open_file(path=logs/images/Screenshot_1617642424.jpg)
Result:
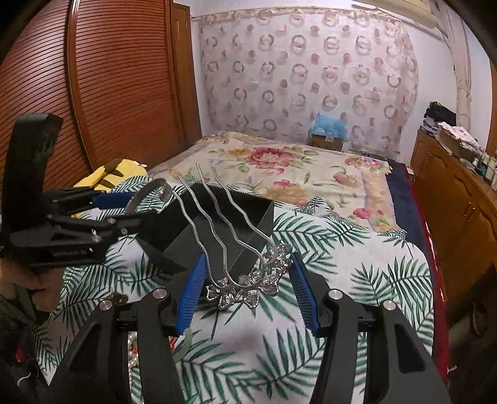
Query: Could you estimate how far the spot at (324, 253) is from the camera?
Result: 23.6cm.
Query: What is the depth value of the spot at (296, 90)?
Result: 159.7cm.
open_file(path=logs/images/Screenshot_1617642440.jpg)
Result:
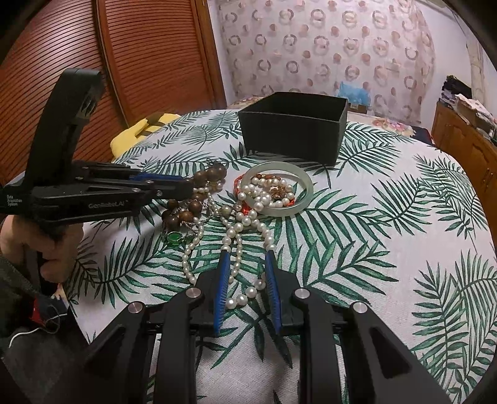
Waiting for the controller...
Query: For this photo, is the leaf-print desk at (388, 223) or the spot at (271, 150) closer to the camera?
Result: The leaf-print desk at (388, 223).
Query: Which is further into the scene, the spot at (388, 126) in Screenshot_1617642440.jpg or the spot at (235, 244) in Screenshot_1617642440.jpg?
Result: The spot at (388, 126) in Screenshot_1617642440.jpg.
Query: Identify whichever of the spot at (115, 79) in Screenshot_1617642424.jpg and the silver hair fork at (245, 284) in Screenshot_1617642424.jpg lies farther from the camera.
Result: The spot at (115, 79) in Screenshot_1617642424.jpg.
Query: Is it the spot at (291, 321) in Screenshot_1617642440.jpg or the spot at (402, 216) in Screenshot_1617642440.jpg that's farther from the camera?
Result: The spot at (402, 216) in Screenshot_1617642440.jpg.
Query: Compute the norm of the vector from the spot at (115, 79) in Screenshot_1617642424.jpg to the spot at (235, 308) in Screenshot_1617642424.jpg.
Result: 112.7cm.
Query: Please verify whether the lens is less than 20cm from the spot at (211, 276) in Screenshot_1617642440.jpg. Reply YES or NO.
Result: YES.
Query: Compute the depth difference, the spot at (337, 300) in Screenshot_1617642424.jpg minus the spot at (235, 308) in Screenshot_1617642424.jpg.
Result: -12.1cm.
